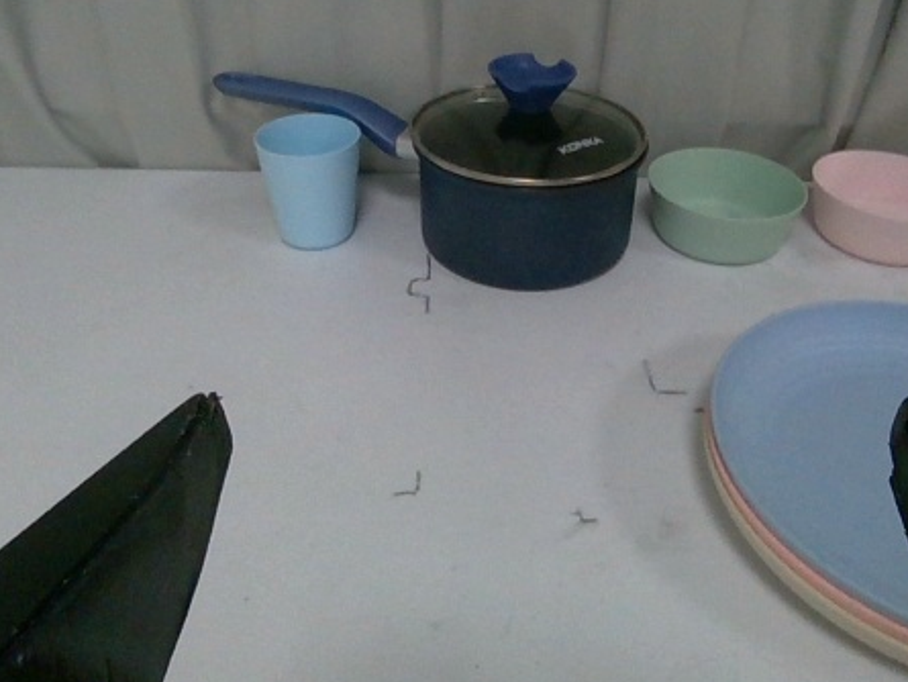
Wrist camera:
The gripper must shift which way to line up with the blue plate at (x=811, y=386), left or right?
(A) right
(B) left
A
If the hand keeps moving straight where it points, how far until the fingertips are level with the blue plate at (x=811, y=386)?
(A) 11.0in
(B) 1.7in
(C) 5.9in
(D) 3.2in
A
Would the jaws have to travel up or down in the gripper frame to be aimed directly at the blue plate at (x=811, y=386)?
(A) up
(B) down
B
